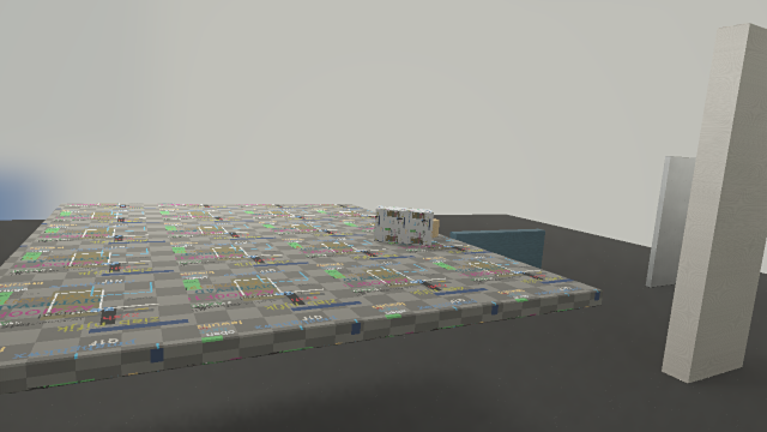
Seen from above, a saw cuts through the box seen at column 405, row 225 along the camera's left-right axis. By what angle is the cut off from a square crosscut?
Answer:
about 87°
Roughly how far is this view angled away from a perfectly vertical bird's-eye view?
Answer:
about 82°
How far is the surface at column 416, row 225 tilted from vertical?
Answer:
about 0°
